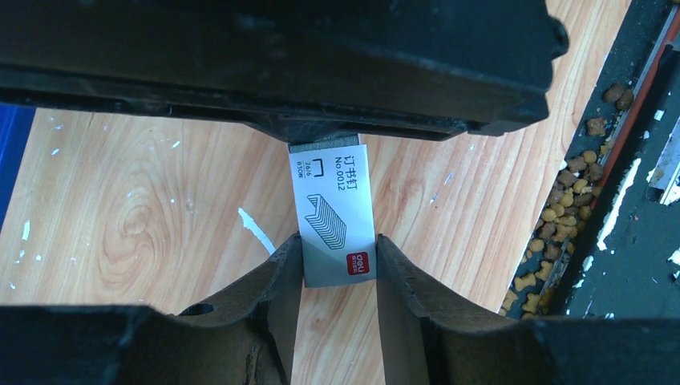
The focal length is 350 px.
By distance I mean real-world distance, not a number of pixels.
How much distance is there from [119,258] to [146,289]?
0.060 ft

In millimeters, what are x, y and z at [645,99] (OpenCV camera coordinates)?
(137, -44, 158)

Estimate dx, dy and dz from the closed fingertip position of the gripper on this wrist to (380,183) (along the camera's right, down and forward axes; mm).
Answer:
(16, -23, 1)

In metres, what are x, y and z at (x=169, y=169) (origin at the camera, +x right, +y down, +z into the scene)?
(-0.078, -0.011, 0.151)

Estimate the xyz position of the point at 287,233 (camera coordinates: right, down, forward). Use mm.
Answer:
(-26, 16, 153)

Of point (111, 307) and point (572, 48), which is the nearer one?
point (111, 307)

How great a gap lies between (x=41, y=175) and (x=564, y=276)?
243 mm

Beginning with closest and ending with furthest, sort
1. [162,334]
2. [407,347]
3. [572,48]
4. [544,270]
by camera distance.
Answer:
[162,334] → [407,347] → [572,48] → [544,270]

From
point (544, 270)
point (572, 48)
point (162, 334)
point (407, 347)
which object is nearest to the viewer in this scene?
point (162, 334)

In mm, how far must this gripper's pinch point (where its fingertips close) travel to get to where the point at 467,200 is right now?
56

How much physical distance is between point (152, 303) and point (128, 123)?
0.265 ft

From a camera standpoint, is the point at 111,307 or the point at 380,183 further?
the point at 380,183

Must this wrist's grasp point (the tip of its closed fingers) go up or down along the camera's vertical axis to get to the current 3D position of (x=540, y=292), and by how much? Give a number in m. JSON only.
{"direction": "down", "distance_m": 0.031}

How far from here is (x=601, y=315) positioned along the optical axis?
0.034 m

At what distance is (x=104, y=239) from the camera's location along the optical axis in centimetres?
15.4

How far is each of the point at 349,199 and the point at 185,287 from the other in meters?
0.086

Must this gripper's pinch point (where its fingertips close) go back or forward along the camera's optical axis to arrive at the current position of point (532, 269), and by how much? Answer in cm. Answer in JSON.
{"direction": "forward", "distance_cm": 2.3}

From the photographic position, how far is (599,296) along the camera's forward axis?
0.501 feet

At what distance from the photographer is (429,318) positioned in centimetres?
6.1

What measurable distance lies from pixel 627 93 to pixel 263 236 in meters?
0.184

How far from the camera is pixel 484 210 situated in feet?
0.495

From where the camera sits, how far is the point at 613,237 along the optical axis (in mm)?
151

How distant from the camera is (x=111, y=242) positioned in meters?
0.154

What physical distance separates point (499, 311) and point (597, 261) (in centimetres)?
4.9

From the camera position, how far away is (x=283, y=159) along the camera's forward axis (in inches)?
5.92

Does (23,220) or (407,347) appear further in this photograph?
(23,220)

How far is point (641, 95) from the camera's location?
0.162 m
